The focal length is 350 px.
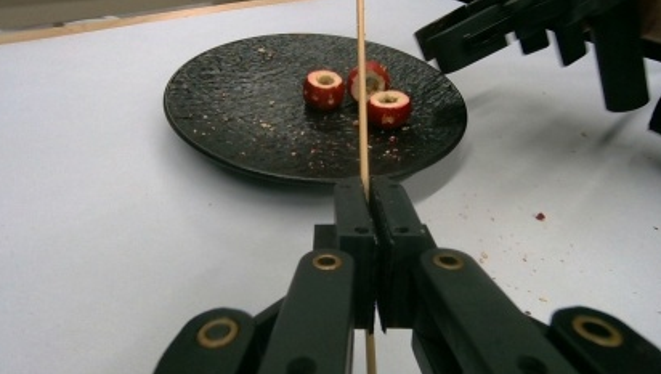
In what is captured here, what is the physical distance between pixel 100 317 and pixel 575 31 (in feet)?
1.03

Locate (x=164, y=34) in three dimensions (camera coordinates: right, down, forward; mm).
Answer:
(-173, -159, 360)

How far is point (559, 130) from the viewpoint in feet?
0.91

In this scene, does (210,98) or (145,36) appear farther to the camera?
(145,36)

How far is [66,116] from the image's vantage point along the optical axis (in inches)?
9.46

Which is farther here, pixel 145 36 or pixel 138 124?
pixel 145 36

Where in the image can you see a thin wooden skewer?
(361,90)

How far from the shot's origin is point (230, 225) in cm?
18.0

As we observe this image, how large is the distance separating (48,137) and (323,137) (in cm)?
17.6

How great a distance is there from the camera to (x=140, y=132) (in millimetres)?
233

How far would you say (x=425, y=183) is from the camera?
218 millimetres

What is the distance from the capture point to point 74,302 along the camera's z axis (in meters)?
0.14

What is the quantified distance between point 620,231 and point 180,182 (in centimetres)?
25.3

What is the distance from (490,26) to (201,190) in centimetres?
18.7

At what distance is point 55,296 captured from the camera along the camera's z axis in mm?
144

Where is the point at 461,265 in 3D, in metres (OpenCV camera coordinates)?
(0.026, 0.015, 0.068)

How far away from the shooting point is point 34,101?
9.83 inches

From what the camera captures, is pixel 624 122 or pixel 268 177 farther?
pixel 624 122
